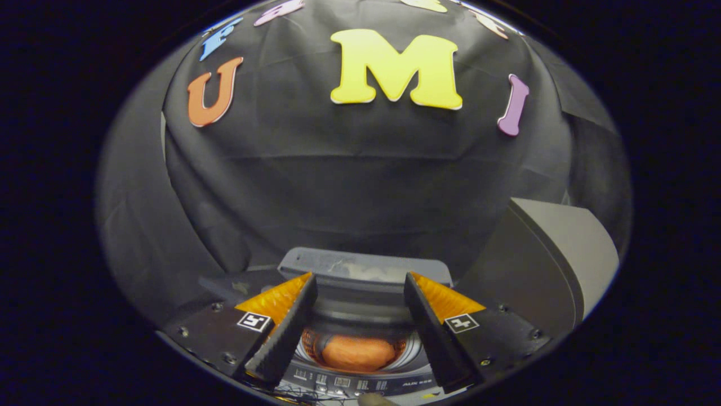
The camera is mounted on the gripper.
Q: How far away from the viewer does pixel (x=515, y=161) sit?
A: I'd say 47.3 cm.
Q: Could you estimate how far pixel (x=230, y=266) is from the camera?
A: I'd say 80.7 cm.
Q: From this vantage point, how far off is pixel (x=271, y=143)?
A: It's about 46.4 cm away.
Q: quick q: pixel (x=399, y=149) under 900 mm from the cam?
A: Yes
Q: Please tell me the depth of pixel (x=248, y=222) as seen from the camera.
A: It's about 66.4 cm away.
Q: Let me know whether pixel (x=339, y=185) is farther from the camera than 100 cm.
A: No
